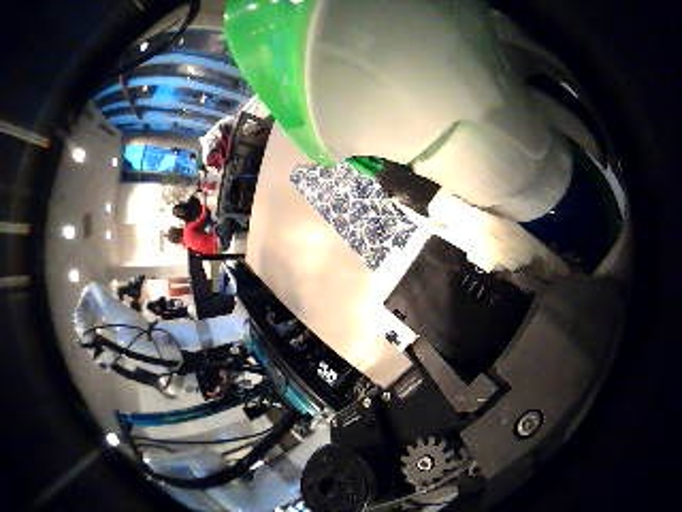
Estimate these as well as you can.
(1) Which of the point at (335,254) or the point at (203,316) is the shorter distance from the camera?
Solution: Of the point at (335,254) and the point at (203,316), the lower depth value goes to the point at (335,254).
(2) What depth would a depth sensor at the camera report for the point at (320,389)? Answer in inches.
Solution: The image puts the point at (320,389) at a depth of 11.4 inches.
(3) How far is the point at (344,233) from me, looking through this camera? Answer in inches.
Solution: The camera sees the point at (344,233) at a depth of 10.0 inches.
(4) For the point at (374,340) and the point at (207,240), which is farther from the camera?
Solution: Given the point at (374,340) and the point at (207,240), the farther one from the lens is the point at (207,240).
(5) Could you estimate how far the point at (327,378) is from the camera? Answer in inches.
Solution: The camera is separated from the point at (327,378) by 12.3 inches.
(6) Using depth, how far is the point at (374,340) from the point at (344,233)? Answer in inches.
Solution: The real-world distance between the point at (374,340) and the point at (344,233) is approximately 7.2 inches.
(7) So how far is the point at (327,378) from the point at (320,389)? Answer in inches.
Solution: The vector from the point at (327,378) to the point at (320,389) has a length of 1.2 inches.
